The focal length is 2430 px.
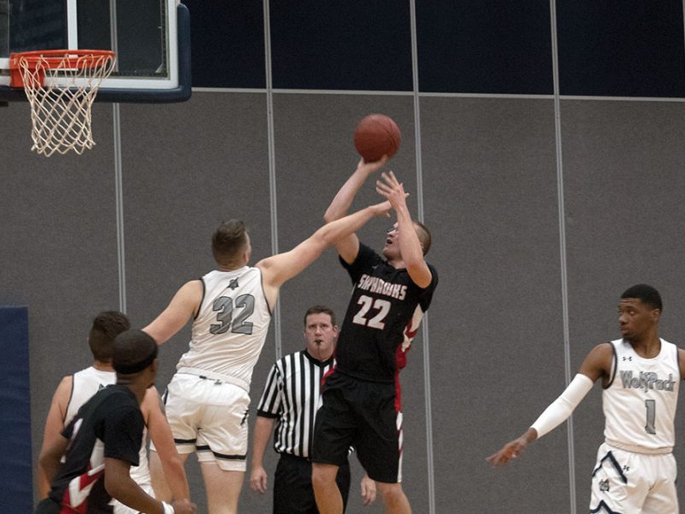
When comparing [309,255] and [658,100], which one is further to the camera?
[658,100]

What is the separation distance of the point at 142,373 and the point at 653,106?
15.3 metres

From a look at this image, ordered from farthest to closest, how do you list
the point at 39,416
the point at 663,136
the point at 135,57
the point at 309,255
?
the point at 663,136 → the point at 39,416 → the point at 135,57 → the point at 309,255

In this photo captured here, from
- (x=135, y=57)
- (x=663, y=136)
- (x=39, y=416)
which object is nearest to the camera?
(x=135, y=57)

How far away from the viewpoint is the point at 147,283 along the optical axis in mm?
21663

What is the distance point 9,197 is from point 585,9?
22.7 feet

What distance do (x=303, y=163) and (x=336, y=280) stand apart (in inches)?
44.8

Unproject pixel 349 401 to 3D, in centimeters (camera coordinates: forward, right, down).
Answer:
(1438, 4, 85)

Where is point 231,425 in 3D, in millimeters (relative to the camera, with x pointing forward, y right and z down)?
(14794, -677, 1021)

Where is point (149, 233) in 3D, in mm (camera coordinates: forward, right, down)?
(21773, -1726, -207)

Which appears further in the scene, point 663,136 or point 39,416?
point 663,136

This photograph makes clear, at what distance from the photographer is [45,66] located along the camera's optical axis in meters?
16.5

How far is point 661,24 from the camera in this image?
25.4 metres

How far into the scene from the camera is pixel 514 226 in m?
24.1

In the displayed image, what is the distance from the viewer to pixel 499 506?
2359 cm

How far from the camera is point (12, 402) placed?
2024 centimetres

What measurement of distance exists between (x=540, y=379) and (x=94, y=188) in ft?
16.7

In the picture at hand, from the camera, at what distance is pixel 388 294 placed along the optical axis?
47.7 feet

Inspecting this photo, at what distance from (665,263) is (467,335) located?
266 centimetres

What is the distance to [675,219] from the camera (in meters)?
25.1

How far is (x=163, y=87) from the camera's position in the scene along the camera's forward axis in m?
17.5

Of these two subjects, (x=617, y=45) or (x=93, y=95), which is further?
(x=617, y=45)

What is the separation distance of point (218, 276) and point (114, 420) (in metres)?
4.70
